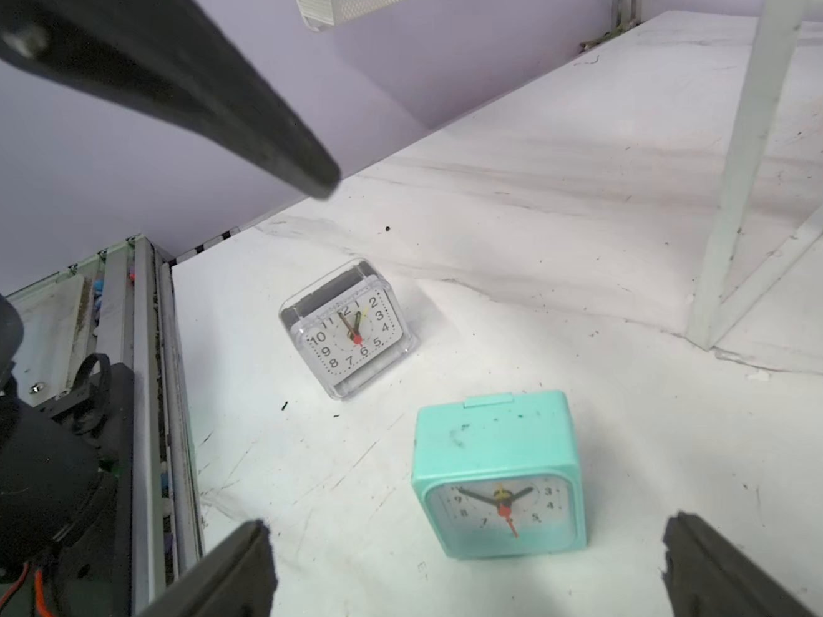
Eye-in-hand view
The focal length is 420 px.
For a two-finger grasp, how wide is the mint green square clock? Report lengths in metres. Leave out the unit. 0.058
